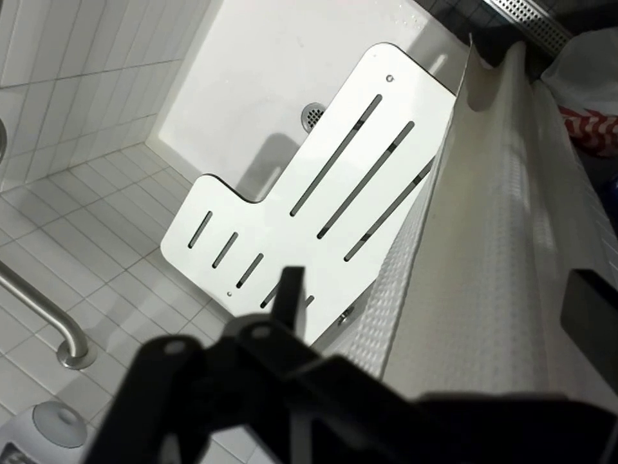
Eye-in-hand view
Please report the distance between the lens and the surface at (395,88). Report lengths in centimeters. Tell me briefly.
The range from the camera to the surface at (395,88) is 98.6 cm.

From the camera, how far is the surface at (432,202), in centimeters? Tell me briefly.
From the viewpoint of this photo, the surface at (432,202) is 38.7 cm away.

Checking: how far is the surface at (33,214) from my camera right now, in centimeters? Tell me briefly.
The surface at (33,214) lies at roughly 132.2 cm from the camera.

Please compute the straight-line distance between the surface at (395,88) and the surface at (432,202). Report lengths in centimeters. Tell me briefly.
Between the surface at (395,88) and the surface at (432,202), the distance is 66.6 cm.

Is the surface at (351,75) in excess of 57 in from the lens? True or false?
False

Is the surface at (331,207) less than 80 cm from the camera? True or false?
False

